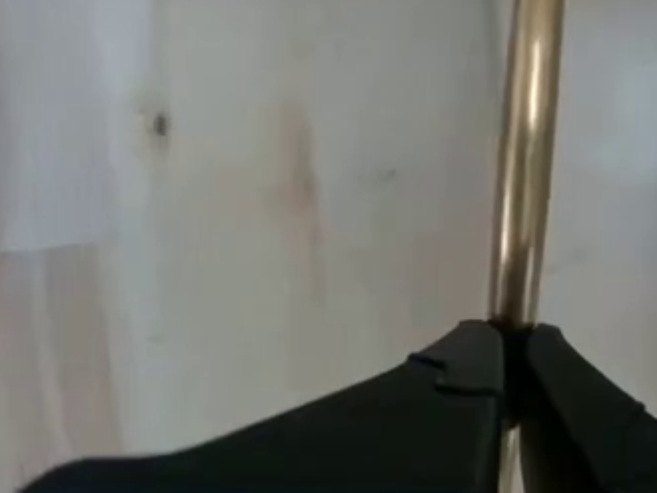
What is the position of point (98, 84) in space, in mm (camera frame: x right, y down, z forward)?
(-50, -36, 155)

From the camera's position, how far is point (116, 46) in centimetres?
15.3

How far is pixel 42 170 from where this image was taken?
0.159 metres

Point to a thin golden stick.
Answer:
(526, 118)

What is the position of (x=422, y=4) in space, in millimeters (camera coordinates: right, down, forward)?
(20, -51, 135)

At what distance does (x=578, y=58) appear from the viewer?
0.417ft

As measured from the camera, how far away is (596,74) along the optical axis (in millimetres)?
126

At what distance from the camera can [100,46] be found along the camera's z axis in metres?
0.154

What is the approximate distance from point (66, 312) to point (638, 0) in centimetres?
14.3

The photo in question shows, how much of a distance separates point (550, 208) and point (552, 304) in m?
0.020

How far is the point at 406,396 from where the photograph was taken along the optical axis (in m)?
0.065

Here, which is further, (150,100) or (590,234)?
(150,100)

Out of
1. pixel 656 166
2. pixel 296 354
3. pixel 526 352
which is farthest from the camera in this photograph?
pixel 296 354

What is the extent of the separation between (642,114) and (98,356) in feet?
0.430

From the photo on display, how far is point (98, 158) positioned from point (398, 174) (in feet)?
0.222

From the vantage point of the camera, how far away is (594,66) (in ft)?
0.414

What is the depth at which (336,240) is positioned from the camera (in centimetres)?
14.3
